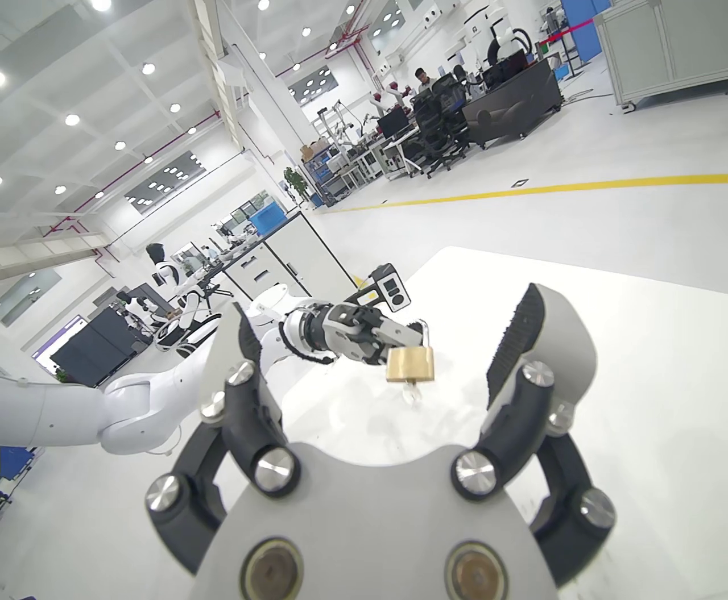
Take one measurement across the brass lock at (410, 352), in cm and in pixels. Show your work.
Real span ≈ 4.7 cm
Endpoints: (387, 354), (433, 352)
Apparent span = √((433 − 387)² + (354 − 352)²) = 46 px
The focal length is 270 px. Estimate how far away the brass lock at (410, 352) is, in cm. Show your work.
Depth = focal length × real span ÷ apparent span = 270 × 4.7 ÷ 46 = 27.6 cm
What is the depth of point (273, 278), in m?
2.11
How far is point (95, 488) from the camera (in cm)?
253.0
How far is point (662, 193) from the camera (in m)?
1.31
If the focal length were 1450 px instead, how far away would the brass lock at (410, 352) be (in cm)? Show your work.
Depth = focal length × real span ÷ apparent span = 1450 × 4.7 ÷ 46 = 148.2 cm
